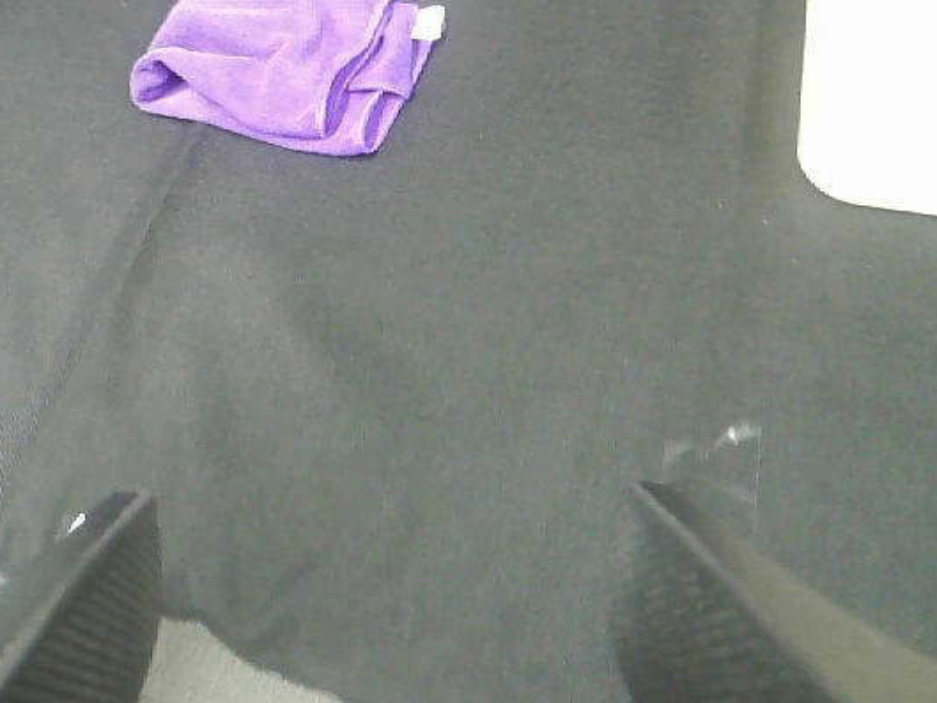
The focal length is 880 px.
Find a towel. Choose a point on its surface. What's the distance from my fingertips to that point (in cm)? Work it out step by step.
Where the fingertips would meet: at (380, 552), depth ≈ 12.0 cm
Towel: at (291, 50), depth ≈ 55.7 cm
Forward = object depth − fingertip depth = 55.7 − 12.0 = 43.7 cm
Right of the fingertips ≈ -5.5 cm
Down from the fingertips ≈ -20.2 cm
Straight-line distance = √(forward² + right² + down²) = √(43.7² + (-5.5)² + (-20.2)²) = 48.5 cm
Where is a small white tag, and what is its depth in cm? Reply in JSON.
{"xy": [433, 16], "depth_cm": 57.5}
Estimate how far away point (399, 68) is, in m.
0.551
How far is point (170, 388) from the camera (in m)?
0.480
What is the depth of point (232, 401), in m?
0.473
